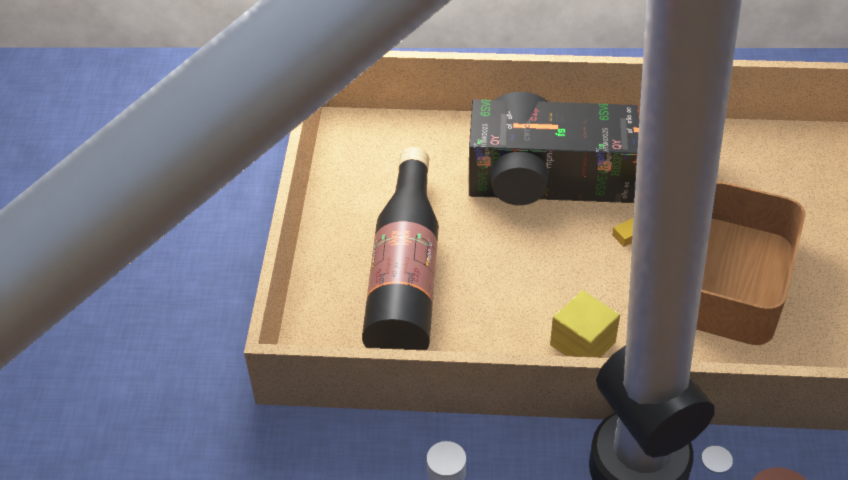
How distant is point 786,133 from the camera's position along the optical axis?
123.0cm

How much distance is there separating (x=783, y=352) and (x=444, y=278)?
0.316 m

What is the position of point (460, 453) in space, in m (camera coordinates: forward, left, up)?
(0.952, -0.030, -0.175)

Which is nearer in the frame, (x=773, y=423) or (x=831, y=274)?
(x=773, y=423)

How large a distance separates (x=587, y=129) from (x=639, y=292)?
1.320 ft

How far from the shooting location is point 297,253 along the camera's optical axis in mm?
1130

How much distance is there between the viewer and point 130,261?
456mm

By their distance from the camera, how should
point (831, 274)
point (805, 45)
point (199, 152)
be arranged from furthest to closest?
point (805, 45) > point (831, 274) > point (199, 152)

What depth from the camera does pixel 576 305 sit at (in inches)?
40.36

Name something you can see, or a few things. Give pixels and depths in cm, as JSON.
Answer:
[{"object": "bottle", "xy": [403, 263], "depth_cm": 103.9}, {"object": "bin", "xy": [748, 263], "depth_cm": 110.5}]

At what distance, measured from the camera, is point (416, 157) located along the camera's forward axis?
1153mm

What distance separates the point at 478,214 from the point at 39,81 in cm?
53.9

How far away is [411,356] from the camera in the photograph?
0.954 metres

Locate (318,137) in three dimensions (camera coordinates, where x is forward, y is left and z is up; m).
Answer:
(1.241, 0.113, 0.110)

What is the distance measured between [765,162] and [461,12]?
0.438 metres

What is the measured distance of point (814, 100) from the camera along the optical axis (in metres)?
1.222

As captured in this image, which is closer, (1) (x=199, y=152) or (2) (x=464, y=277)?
(1) (x=199, y=152)

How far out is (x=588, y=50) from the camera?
1.335m
